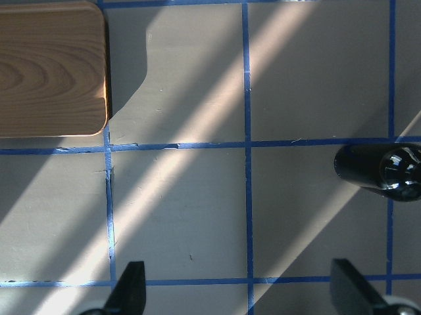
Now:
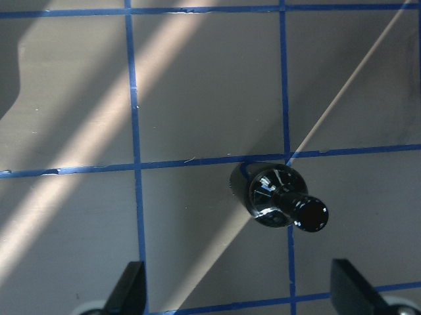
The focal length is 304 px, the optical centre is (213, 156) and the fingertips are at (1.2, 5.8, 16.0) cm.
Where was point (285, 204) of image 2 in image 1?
out of view
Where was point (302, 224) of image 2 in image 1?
out of view
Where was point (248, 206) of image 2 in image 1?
[377, 181]
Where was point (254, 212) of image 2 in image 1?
[383, 186]
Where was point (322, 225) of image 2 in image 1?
out of view
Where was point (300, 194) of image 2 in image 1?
out of view
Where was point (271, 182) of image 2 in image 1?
[404, 160]
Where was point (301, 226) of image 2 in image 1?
out of view
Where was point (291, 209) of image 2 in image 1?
out of view
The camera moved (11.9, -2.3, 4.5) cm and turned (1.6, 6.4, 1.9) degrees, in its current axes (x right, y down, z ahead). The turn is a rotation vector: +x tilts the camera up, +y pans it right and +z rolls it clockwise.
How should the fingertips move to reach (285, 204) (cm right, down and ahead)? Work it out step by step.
In image 1: out of view, so can't triangulate
Estimated depth: about 28.8 cm
Right of the camera = (x - centre x) * depth / focal length = (285 - 213) * 28.8 / 304 = 6.8 cm
Down from the camera = (y - centre y) * depth / focal length = (204 - 156) * 28.8 / 304 = 4.5 cm
From the fingertips = (right, down, depth) - fingertips = (6.8, 4.5, 28.8) - (1.2, 5.8, 16.0) = (5.6, -1.3, 12.8) cm
Between the fingers? no
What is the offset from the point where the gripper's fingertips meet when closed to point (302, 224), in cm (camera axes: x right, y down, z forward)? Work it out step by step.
In image 1: out of view, so can't triangulate
Estimated depth: about 25.2 cm
Right of the camera = (x - centre x) * depth / focal length = (302 - 213) * 25.2 / 304 = 7.4 cm
Down from the camera = (y - centre y) * depth / focal length = (224 - 156) * 25.2 / 304 = 5.6 cm
From the fingertips = (right, down, depth) - fingertips = (7.4, 5.6, 25.2) - (1.2, 5.8, 16.0) = (6.2, -0.2, 9.2) cm
Between the fingers? no
